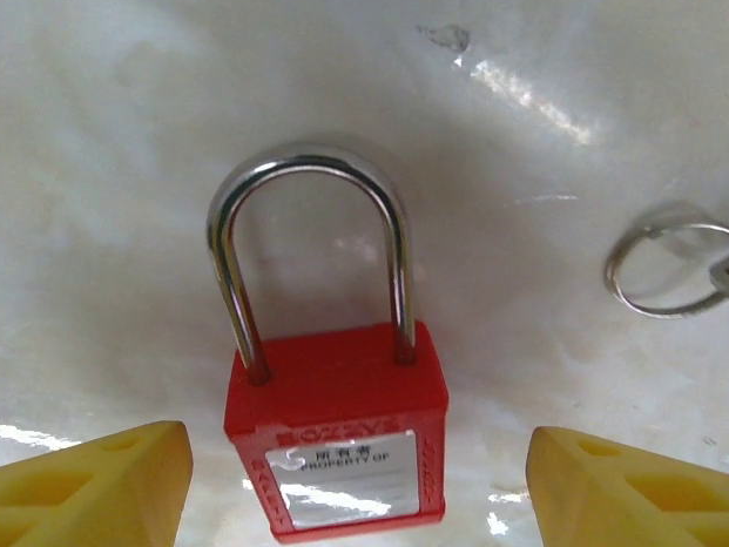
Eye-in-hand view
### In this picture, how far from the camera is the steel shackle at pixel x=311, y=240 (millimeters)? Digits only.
81

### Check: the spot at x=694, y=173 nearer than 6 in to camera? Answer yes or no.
Yes

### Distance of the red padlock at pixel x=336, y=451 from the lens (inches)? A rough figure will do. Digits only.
3

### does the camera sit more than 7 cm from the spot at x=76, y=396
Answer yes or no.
Yes

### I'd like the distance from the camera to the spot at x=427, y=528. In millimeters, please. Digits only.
148

